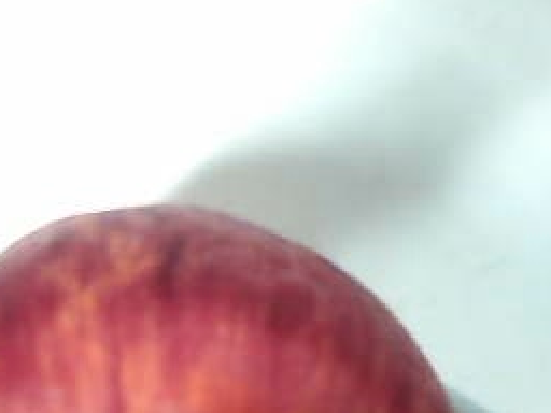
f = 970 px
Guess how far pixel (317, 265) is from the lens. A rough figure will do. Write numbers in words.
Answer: Four inches
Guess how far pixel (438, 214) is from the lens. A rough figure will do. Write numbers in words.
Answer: Six inches
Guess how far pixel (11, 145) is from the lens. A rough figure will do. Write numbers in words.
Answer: Six inches
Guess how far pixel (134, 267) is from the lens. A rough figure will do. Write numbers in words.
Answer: Three inches
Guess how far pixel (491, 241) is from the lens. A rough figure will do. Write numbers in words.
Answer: Six inches
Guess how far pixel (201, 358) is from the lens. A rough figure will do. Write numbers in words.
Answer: Three inches
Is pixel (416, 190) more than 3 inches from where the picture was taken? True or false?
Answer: True
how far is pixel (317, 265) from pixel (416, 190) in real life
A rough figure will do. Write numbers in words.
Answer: Three inches
